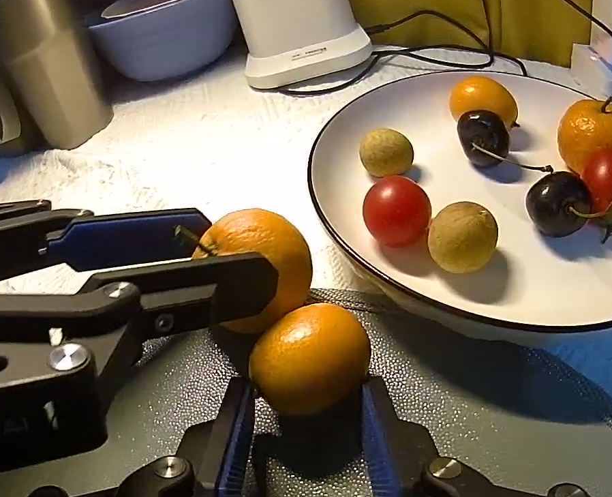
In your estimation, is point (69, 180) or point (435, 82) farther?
point (69, 180)

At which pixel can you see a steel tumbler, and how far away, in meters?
(43,56), 0.247 meters

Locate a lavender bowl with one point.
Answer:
(163,31)

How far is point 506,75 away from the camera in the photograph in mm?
212

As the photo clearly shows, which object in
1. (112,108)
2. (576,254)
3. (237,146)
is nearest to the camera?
(576,254)

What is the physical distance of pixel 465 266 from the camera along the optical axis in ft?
0.47

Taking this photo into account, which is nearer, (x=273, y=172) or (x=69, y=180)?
(x=273, y=172)

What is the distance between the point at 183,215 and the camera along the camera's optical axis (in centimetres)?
14.8

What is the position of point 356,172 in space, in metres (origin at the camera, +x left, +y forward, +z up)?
(-0.024, 0.197, 0.036)

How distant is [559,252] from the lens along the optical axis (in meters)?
0.15

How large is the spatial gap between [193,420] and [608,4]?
0.35 meters

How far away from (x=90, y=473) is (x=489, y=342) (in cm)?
15.1

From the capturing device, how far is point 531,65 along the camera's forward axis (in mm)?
286

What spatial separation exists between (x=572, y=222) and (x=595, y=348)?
0.163 feet

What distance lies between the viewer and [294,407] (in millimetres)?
115

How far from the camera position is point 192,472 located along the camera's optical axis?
0.240 ft

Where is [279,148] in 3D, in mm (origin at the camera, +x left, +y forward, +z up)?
(15, 244, 59)

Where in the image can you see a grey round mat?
(548, 480)

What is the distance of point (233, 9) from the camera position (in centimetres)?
32.8
